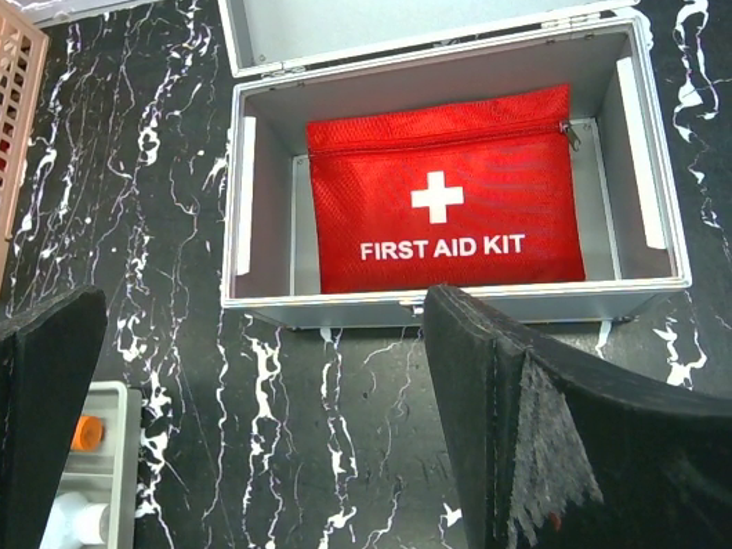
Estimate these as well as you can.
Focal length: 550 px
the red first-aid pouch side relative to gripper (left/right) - Right
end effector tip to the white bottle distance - 37.5 cm
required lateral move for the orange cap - Left
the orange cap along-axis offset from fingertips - 8.3 cm
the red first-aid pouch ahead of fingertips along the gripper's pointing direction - 18.0 cm
